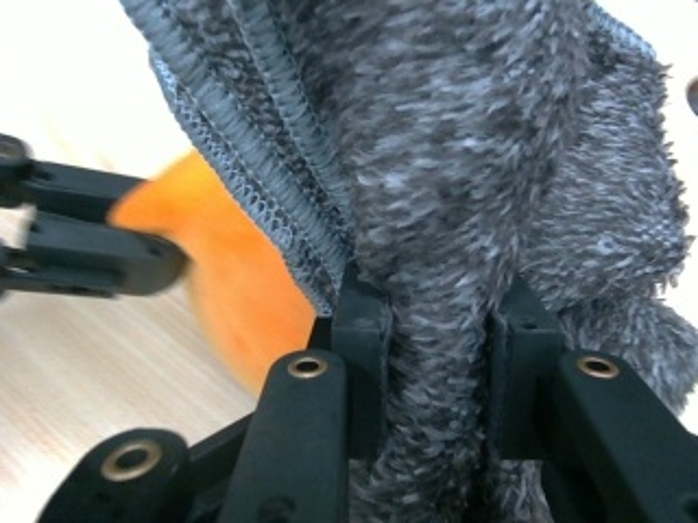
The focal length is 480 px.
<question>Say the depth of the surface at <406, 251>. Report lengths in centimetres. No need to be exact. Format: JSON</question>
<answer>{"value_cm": 8}</answer>
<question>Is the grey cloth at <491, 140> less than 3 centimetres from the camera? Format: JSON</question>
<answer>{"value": false}</answer>
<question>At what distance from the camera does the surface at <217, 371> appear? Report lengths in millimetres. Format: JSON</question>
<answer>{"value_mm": 211}</answer>
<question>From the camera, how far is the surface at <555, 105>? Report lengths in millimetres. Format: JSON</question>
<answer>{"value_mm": 73}</answer>
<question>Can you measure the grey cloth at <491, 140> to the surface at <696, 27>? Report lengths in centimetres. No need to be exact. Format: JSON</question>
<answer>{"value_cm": 36}</answer>
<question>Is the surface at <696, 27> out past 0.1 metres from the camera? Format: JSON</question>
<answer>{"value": true}</answer>
